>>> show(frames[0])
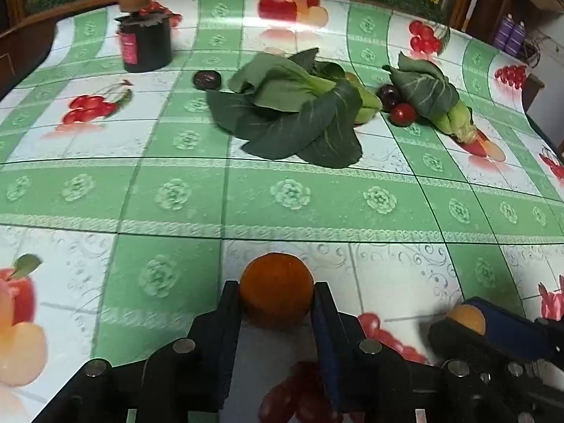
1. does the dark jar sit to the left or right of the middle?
left
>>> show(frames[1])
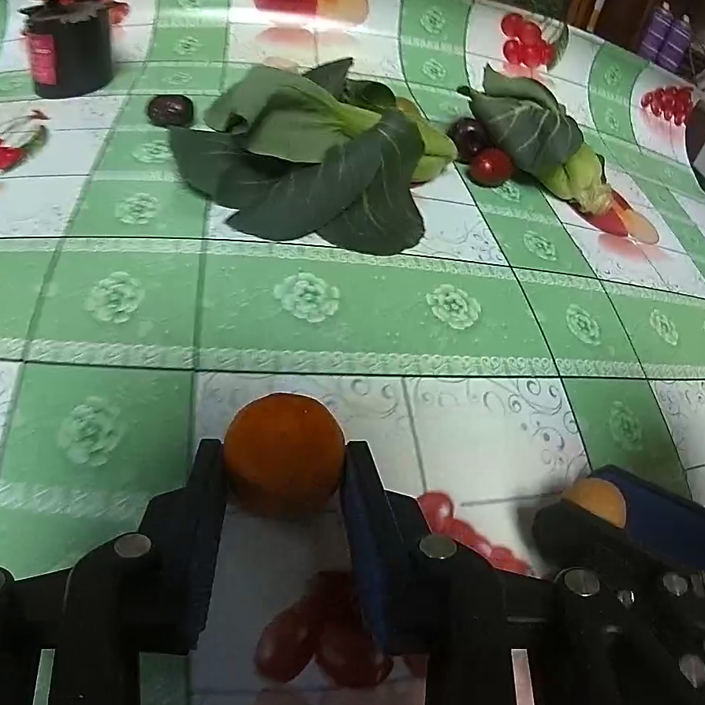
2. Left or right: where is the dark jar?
left
